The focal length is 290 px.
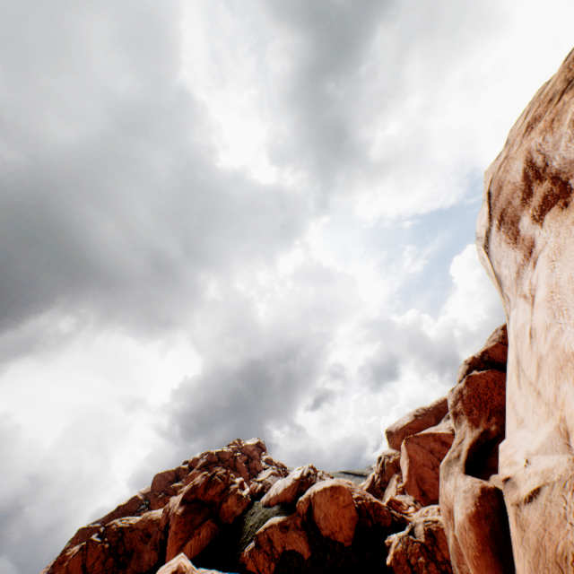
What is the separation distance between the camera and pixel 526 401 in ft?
22.5

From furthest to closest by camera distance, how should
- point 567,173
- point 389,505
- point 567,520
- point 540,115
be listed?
point 389,505, point 540,115, point 567,173, point 567,520

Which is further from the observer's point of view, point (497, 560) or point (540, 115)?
point (540, 115)

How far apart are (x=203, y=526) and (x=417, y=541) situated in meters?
31.3

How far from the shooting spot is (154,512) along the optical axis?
5388 cm

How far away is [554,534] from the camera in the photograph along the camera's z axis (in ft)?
13.9

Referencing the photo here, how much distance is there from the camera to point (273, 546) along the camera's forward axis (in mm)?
30000

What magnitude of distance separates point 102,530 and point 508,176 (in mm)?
76790

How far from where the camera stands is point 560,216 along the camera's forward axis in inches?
248

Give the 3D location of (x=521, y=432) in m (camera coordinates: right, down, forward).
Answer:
(5.35, 3.32, 6.54)

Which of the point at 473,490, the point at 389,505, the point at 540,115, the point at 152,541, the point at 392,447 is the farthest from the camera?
the point at 392,447

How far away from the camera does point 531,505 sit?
15.9 ft

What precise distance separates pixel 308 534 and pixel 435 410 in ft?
176

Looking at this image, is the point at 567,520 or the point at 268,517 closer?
the point at 567,520

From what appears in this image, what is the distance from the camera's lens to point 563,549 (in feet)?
13.3

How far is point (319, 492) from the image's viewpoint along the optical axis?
102ft

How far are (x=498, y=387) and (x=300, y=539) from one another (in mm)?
27475

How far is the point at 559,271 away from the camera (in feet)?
18.9

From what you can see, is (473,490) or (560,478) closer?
(560,478)

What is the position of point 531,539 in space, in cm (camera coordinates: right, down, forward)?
(392, 405, 460)

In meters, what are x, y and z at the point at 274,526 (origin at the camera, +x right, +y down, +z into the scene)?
(-1.32, 26.14, 31.39)

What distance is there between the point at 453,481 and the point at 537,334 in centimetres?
856

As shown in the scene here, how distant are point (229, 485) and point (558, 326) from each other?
5118 cm
